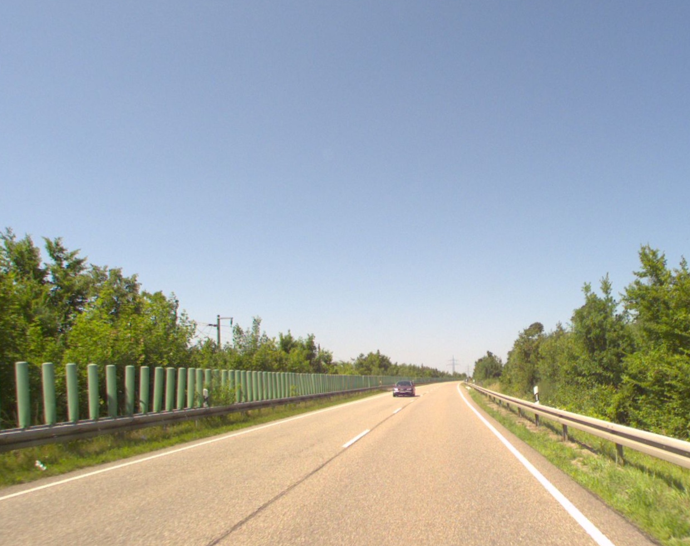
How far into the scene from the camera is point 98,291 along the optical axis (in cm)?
2428

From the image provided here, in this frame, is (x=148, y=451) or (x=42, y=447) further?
(x=148, y=451)

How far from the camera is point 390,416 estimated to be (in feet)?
68.9

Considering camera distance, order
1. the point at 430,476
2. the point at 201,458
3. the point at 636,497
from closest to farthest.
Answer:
1. the point at 636,497
2. the point at 430,476
3. the point at 201,458

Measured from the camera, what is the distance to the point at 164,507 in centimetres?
663

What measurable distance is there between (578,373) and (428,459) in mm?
16054

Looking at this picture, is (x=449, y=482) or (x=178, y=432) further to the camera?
(x=178, y=432)

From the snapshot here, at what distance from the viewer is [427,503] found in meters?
6.07

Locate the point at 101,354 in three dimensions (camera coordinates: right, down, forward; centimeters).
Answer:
(-758, 271, 1857)

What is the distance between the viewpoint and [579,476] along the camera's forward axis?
716 cm

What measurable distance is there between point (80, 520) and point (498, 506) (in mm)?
4719

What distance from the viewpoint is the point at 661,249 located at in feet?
48.2

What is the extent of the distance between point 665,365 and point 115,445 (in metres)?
14.0

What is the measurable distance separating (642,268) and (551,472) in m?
9.59

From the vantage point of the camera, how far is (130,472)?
31.3 ft

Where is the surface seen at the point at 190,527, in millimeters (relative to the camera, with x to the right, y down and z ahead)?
(-1591, 2617, 5589)

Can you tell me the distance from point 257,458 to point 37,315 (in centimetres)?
1402

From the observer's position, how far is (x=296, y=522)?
5631 millimetres

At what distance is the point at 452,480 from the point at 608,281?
1548 centimetres

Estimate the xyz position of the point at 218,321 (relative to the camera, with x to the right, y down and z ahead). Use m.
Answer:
(-12.77, 5.36, 59.80)

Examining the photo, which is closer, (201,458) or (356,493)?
(356,493)

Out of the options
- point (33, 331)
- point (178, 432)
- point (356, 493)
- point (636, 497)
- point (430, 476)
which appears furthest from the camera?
point (33, 331)

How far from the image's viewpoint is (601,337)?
64.4 ft
